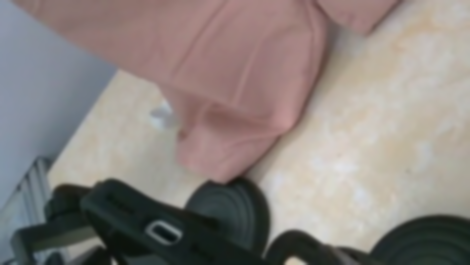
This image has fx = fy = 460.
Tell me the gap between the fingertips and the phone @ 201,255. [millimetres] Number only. 41
